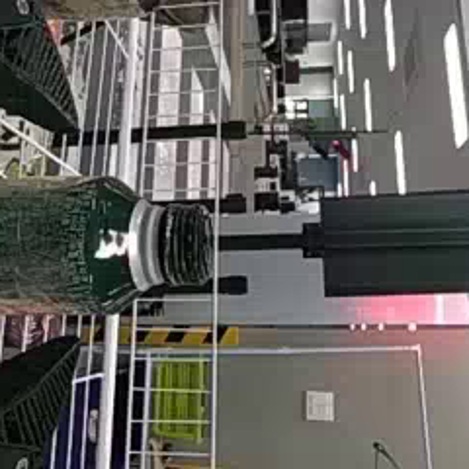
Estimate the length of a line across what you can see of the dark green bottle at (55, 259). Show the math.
Real size ≈ 5.7 cm
Opposite edges: (55, 180), (55, 311)
Size in the image = 311 - 180 = 131 px
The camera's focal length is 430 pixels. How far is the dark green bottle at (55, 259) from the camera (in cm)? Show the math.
Distance = focal length · real size / size in the image = 430 · 5.7 / 131 = 18.7 cm
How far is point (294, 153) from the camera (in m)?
9.042
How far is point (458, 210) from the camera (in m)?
1.302
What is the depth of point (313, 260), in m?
2.047
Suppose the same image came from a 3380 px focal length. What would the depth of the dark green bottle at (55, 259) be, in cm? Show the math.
Distance = focal length · real size / size in the image = 3380 · 5.7 / 131 = 147.1 cm
